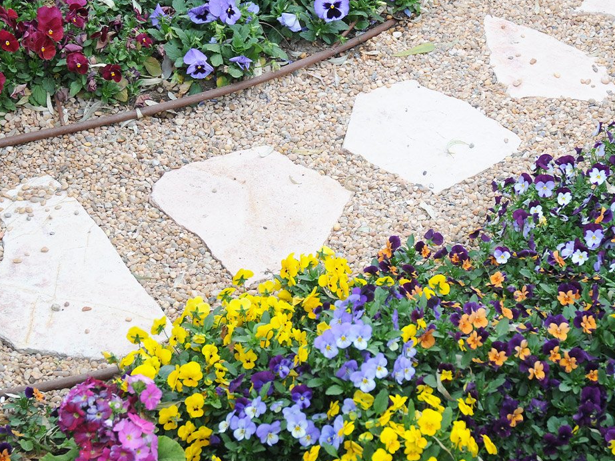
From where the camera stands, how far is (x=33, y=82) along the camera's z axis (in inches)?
122

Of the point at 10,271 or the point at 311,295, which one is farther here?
the point at 10,271

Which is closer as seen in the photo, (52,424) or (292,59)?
(52,424)

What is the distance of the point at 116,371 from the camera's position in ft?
7.38

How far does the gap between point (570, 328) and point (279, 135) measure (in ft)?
4.75

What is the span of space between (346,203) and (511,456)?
119cm

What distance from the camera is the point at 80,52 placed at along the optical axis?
3.05 meters

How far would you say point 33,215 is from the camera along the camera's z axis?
271cm

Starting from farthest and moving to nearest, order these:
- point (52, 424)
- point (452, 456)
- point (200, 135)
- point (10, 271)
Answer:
1. point (200, 135)
2. point (10, 271)
3. point (52, 424)
4. point (452, 456)

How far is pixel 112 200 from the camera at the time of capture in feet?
9.12

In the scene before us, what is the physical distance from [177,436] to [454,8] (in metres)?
2.41

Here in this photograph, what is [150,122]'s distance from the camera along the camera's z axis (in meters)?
3.07

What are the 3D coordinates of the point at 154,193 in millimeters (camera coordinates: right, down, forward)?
(-523, -127, 2797)

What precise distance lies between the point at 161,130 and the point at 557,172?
4.73 feet

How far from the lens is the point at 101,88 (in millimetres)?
3092

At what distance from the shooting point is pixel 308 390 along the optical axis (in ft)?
5.93

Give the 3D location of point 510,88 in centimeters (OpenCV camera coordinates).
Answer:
(80, -56, 316)

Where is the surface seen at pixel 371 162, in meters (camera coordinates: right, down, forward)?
(0.23, -0.25, 2.90)

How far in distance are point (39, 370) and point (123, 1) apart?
1626mm

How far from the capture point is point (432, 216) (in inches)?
106

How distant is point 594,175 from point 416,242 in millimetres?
604

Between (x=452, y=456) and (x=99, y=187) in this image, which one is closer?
(x=452, y=456)

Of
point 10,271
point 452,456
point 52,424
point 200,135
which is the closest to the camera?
point 452,456
